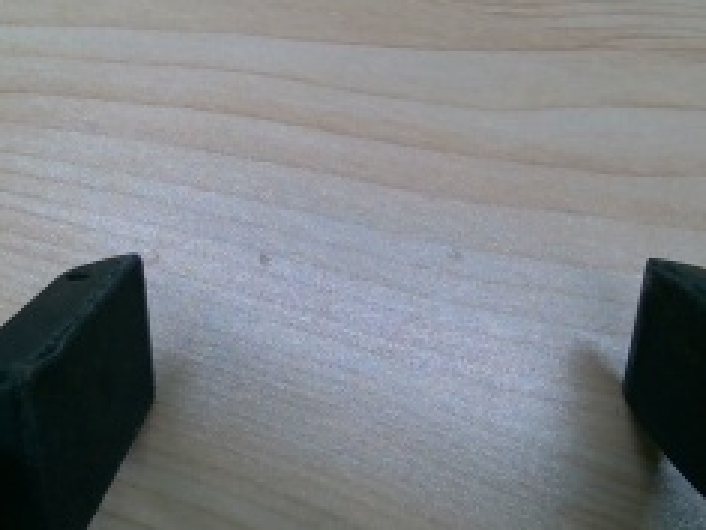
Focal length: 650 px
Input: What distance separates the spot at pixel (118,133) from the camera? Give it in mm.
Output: 125 mm
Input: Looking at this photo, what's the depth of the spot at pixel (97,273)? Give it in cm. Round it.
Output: 8 cm
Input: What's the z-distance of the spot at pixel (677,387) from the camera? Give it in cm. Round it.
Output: 8 cm
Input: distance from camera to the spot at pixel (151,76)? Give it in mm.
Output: 132 mm
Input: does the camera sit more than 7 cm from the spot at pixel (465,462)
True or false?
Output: true
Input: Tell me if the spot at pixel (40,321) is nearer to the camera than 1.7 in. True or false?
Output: false
